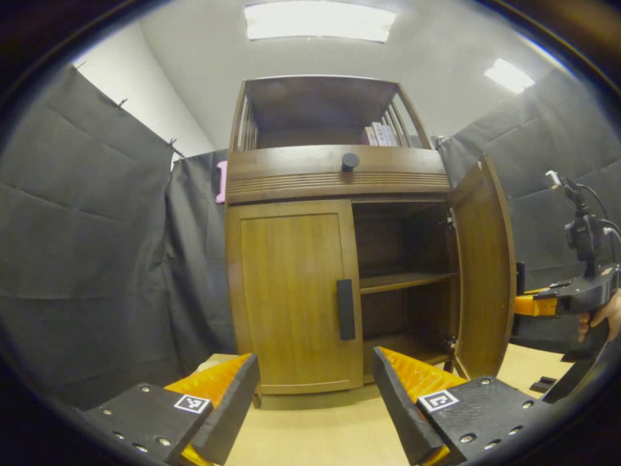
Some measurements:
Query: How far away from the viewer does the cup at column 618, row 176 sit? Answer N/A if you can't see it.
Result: N/A
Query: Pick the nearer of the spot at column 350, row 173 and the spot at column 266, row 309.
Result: the spot at column 266, row 309
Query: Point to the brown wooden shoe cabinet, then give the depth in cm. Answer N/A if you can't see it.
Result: column 336, row 174, 34.7 centimeters
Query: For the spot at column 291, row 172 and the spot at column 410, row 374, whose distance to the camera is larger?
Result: the spot at column 291, row 172
